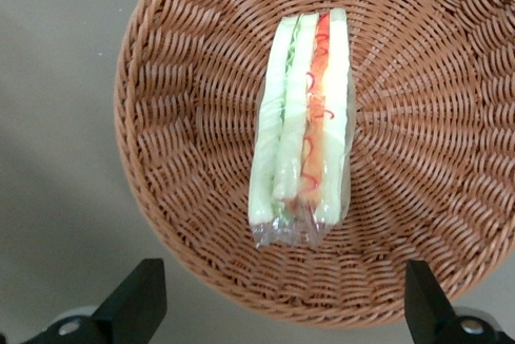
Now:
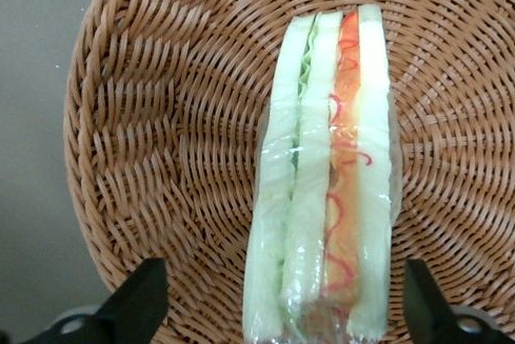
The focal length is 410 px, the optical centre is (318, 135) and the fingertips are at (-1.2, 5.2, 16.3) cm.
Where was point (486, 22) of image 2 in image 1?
[425, 21]
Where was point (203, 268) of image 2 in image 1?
[214, 209]
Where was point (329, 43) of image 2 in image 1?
[308, 37]
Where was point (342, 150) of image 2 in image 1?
[315, 108]
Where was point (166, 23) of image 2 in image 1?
[188, 21]
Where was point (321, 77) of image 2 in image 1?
[302, 60]
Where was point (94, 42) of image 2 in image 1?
[138, 35]
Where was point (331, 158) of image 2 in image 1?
[306, 114]
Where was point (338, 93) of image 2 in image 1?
[313, 71]
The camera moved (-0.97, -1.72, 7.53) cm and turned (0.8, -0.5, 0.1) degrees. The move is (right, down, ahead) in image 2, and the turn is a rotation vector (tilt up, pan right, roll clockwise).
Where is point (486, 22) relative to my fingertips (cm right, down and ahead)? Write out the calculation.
Match in image 1: (425, 21)
Lens distortion: small
Corrected for the turn = (425, 21) rotated by (-0.8, 0.5, -0.1) degrees = (428, 27)
Disparity in x = 428 - 486 = -58 px
Pixels from centre = 428 - 318 = 110 px
Depth = (focal length * move right - pixels from centre * move ahead) / disparity = (410 * (-0.97) - 110 * 7.53) / (-58) = (-397.7 - 828.3) / (-58) = -1226 / (-58) = 21.1 cm
Right of the camera = (x - centre x) * depth / focal length = (486 - 318) * 21.1 / 410 = 8.6 cm
Down from the camera = (y - centre y) * depth / focal length = (22 - 135) * 21.1 / 410 = -5.8 cm
Offset = (right, down, depth) - fingertips = (8.6, -5.8, 21.1) - (-1.2, 5.2, 16.3) = (9.8, -11.0, 4.8) cm
Would the fingertips close on that exact spot? no
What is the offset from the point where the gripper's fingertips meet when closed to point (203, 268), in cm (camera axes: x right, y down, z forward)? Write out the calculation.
Match in image 1: (214, 209)
Lens distortion: small
Corrected for the turn = (214, 209) rotated by (-0.8, 0.5, -0.1) degrees = (218, 215)
Disparity in y = 215 - 268 = -53 px
Pixels from centre = 215 - 135 = 80 px
Depth = (focal length * move down - pixels from centre * move ahead) / disparity = (410 * (-1.72) - 80 * 7.53) / (-53) = (-705.2 - 602.4) / (-53) = -1307.6 / (-53) = 24.7 cm
Right of the camera = (x - centre x) * depth / focal length = (203 - 318) * 24.7 / 410 = -6.9 cm
Down from the camera = (y - centre y) * depth / focal length = (268 - 135) * 24.7 / 410 = 8.0 cm
Offset = (right, down, depth) - fingertips = (-6.9, 8.0, 24.7) - (-1.2, 5.2, 16.3) = (-5.7, 2.8, 8.4) cm
Would the fingertips close on that exact spot? no
